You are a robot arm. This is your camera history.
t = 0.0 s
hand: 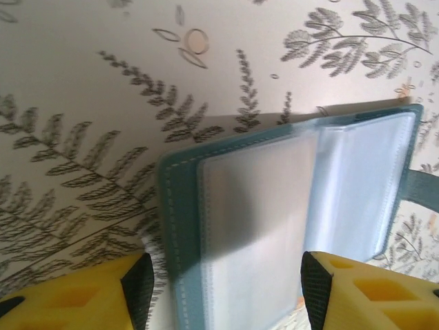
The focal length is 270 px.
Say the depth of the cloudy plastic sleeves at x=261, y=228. 4.2 inches
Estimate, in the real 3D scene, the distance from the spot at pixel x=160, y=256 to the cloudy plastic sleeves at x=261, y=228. 1.6 inches
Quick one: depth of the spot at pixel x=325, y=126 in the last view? 4.5 inches
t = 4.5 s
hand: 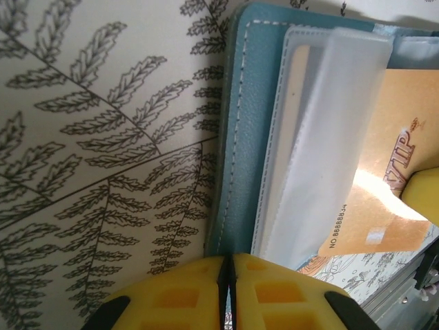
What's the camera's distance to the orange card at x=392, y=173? 4.3 inches
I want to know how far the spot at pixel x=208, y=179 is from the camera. 3.0 inches
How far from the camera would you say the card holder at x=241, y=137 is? 2.9 inches
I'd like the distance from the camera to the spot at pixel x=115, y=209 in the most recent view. 2.5 inches
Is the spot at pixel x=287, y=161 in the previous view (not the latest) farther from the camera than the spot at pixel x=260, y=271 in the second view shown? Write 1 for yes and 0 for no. 1
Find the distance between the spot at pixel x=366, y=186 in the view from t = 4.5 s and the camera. 4.3 inches
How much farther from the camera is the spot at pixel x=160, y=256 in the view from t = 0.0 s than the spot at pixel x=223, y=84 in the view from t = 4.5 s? 1.3 inches
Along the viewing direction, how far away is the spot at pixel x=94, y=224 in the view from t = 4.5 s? 2.5 inches
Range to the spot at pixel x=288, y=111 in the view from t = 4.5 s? 2.9 inches
